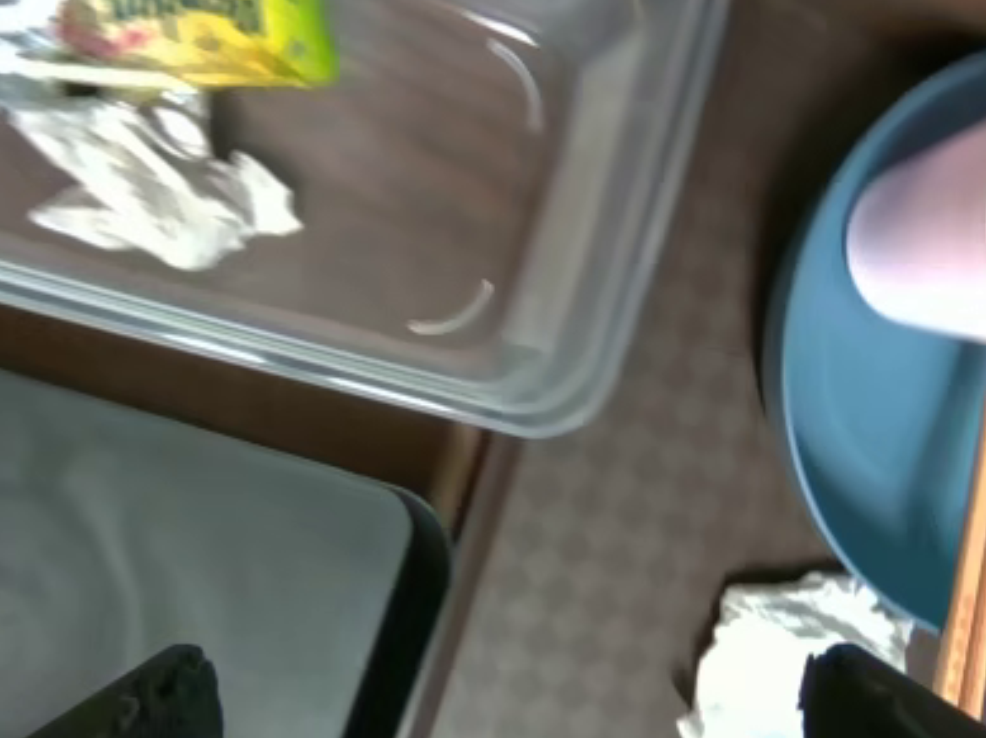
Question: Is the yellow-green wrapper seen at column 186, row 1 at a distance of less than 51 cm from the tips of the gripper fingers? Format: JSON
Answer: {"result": true}

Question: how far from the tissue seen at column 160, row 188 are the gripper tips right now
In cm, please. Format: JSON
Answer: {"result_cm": 18.8}

